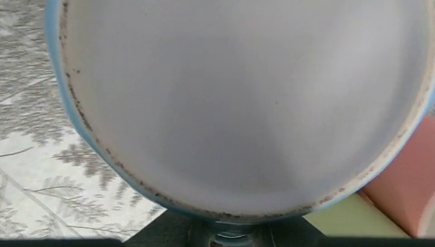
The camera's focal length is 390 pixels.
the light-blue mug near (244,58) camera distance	7 centimetres.
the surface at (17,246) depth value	3 centimetres.
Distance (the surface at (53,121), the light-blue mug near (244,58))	18 centimetres.
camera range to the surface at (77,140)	24 centimetres.
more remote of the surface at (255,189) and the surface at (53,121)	The surface at (53,121).
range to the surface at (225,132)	8 centimetres.
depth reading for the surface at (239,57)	7 centimetres.
